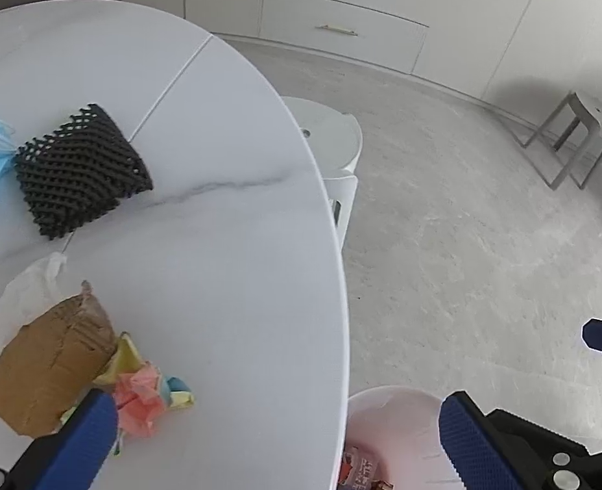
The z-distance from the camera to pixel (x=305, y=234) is 12.8 in.
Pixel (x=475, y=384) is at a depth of 41.7 in.
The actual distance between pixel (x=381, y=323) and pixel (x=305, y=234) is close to 34.0 in.
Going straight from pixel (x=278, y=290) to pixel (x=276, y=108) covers 8.6 in.
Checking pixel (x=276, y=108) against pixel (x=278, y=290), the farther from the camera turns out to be pixel (x=276, y=108).
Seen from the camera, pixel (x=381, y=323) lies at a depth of 44.3 in.
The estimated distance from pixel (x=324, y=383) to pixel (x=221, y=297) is 3.8 in.
